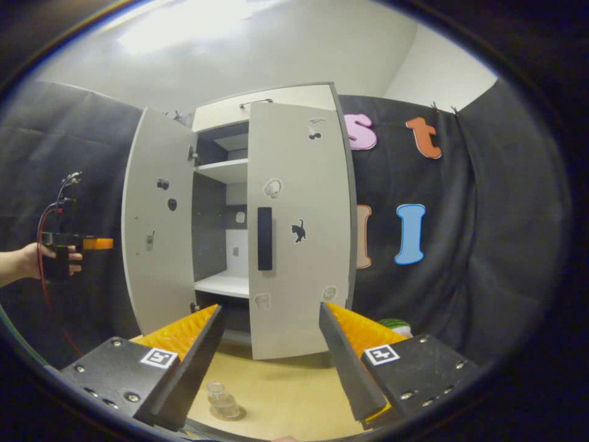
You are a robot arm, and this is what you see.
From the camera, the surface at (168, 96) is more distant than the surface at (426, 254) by 39 cm.
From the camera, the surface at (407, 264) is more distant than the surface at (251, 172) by 40 cm.
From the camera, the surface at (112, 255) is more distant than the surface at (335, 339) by 63 cm.
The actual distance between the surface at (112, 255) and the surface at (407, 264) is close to 157 cm.
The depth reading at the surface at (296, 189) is 46 cm.
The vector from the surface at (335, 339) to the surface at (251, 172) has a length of 39 cm.
